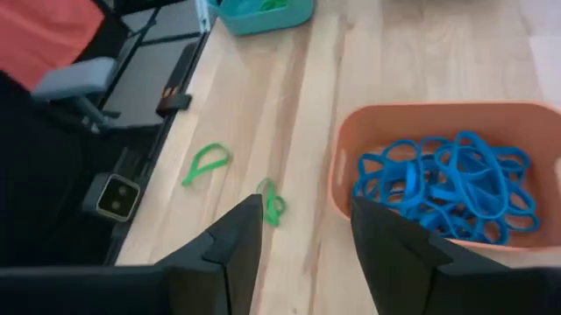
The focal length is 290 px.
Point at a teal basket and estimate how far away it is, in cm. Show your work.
Pixel: (250, 17)
Opposite edges: (220, 17), (308, 17)
Apparent size = 308 - 220 = 88 px
Real size: about 12.9 cm
Depth = focal length * real size / apparent size = 290 * 12.9 / 88 = 42.5 cm
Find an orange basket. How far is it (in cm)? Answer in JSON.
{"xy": [517, 123], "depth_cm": 20.5}
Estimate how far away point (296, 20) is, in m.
0.403
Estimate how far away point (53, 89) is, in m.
0.705
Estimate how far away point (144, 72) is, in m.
1.996
